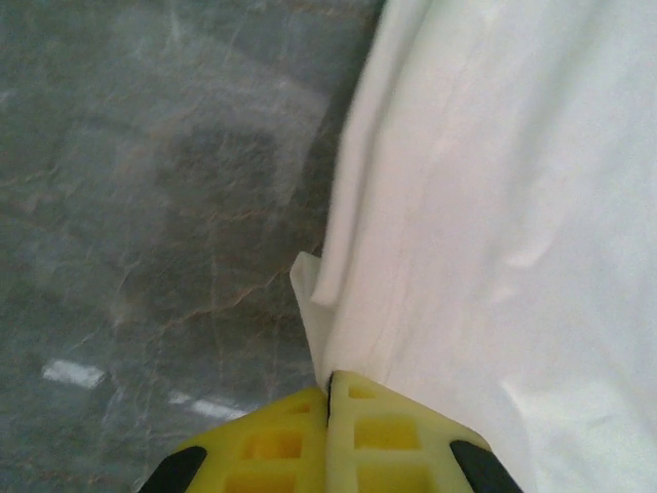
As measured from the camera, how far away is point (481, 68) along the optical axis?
119mm

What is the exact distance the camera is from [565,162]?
0.128 metres

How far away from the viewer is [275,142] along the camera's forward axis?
11.0 cm

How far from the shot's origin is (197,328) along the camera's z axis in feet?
0.373

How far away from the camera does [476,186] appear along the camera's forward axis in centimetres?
12.4

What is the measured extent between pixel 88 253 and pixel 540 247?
13.5 centimetres

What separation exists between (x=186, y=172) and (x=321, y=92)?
0.139 feet

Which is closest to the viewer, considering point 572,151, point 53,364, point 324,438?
point 324,438

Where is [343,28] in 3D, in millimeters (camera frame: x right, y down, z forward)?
(5, -59, 108)

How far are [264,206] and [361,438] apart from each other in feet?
0.216

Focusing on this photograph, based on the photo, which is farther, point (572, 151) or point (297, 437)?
point (572, 151)

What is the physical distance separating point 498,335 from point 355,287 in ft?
0.177

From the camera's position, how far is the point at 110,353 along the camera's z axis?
109 millimetres

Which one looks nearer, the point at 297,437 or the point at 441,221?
the point at 297,437

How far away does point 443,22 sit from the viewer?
4.46 inches

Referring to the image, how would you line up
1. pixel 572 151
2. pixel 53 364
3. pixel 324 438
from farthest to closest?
pixel 572 151 → pixel 53 364 → pixel 324 438

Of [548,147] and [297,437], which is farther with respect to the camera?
[548,147]

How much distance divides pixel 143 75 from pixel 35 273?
57 millimetres

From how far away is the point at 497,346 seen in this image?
5.39 inches

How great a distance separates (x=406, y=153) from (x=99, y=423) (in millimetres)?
116

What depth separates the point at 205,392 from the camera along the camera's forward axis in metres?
0.118

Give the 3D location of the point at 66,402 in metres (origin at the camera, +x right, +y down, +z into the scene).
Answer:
(-0.070, 0.042, 0.109)

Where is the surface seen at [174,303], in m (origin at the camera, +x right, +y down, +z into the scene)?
(-0.041, 0.015, 0.111)
